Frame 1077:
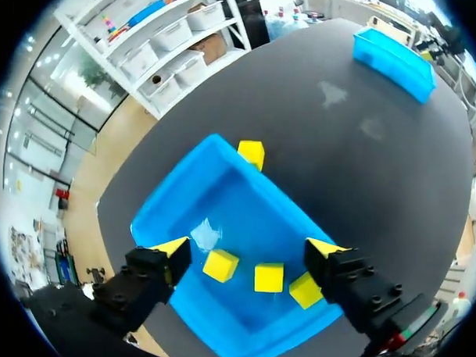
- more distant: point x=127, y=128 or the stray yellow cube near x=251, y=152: Point x=127, y=128
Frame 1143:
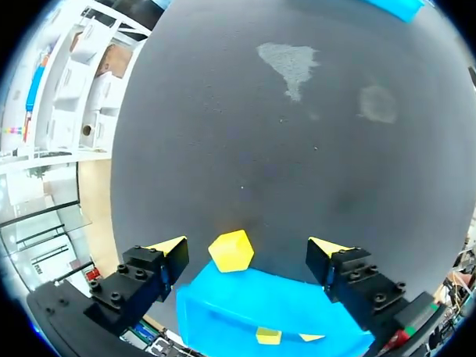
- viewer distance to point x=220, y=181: 16.1cm
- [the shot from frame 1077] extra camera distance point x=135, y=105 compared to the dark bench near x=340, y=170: 162.2cm
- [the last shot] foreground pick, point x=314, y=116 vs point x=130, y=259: Point x=130, y=259
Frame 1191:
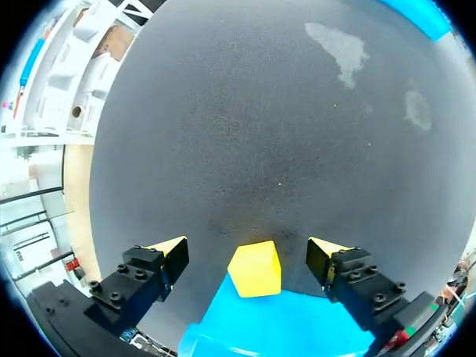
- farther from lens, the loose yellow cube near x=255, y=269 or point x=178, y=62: Point x=178, y=62
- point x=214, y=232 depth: 12.4cm
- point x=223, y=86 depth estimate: 11.1cm
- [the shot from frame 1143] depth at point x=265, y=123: 14.1cm
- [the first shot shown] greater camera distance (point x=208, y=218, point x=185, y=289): Point x=208, y=218
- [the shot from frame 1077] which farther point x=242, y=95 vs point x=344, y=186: Point x=242, y=95
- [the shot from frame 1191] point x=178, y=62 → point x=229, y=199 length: 13.3cm
